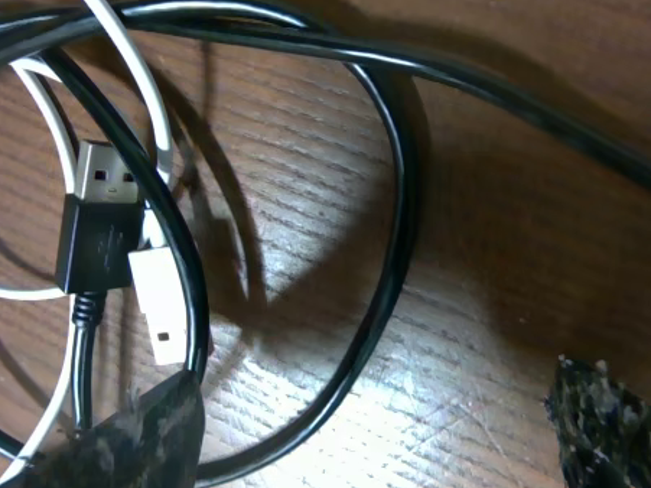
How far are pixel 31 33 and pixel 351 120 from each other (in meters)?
0.066

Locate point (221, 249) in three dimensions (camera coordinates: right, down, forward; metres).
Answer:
(-0.023, 0.001, 0.110)

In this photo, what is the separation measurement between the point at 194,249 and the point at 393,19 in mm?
61

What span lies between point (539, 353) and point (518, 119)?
47 millimetres

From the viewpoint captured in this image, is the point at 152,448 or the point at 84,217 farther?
the point at 84,217

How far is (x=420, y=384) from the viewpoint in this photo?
0.101m

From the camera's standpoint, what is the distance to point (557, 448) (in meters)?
0.094

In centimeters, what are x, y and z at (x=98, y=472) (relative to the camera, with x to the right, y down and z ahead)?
(-3.0, 3.1, 6.5)

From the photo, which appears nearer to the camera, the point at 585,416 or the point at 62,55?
the point at 585,416

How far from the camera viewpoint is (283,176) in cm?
10.1

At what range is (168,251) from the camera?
10.6 cm

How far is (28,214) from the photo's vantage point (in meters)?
0.126

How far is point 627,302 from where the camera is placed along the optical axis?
84 mm

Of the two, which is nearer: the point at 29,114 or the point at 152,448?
the point at 152,448

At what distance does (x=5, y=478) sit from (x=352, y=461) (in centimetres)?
10.5

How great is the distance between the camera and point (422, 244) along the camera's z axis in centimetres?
9.4

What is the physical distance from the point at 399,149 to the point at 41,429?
12.0cm

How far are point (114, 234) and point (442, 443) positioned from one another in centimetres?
8.7

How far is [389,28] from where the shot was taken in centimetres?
8.7

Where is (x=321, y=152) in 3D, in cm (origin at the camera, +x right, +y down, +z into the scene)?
(-0.1, -1.9, 9.7)

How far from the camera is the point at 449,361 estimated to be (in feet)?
0.321
